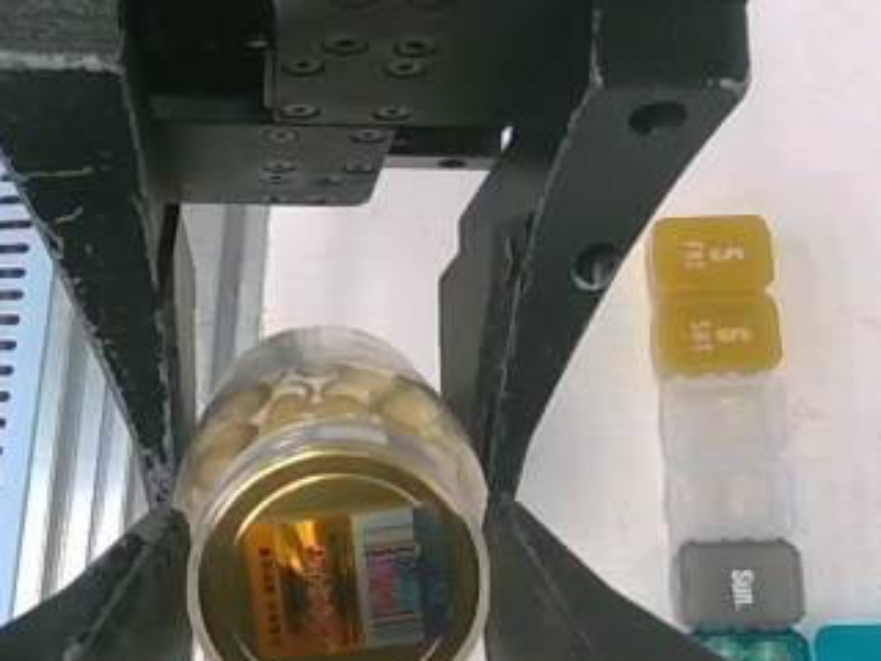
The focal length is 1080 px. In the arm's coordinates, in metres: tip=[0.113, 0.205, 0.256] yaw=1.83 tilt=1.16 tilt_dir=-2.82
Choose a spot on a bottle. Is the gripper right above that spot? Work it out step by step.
Bottle: pixel (331, 488)
Spot straight below the gripper: (340, 525)
Error right in the picture ≈ 0.000 m
Error up in the picture ≈ 0.004 m
Picture right, in the arm's axes = (cos(yaw), sin(yaw)) = (cos(1.83), sin(1.83)) = (-0.256, 0.967)
Picture up, in the arm's axes = (-sin(yaw), cos(yaw)) = (-0.967, -0.256)
Move = error right × picture right + error up × picture up = 0.000 × (-0.256, 0.967) + 0.004 × (-0.967, -0.256) = (-0.004, -0.001) m
Target = tip + move = (0.113, 0.205) + (-0.004, -0.001) = (0.109, 0.204) m
Length of the move = √((-0.004)² + (-0.001)²) = 0.004 m
Lined up (within 0.02 m)? 0.004 < 0.02, so yes
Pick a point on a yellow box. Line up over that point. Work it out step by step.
Yellow box: pixel (706, 254)
Spot straight below the gripper: (340, 525)
Error right in the picture ≈ 0.097 m
Error up in the picture ≈ 0.128 m
Picture right, in the arm's axes = (cos(yaw), sin(yaw)) = (cos(1.83), sin(1.83)) = (-0.256, 0.967)
Picture up, in the arm's axes = (-sin(yaw), cos(yaw)) = (-0.967, -0.256)
Move = error right × picture right + error up × picture up = 0.097 × (-0.256, 0.967) + 0.128 × (-0.967, -0.256) = (-0.149, 0.061) m
Target = tip + move = (0.113, 0.205) + (-0.149, 0.061) = (-0.036, 0.266) m
Length of the move = √((-0.149)² + 0.061²) = 0.161 m
Lined up to begin with (within 0.02 m)? 0.161 ≥ 0.02, so no
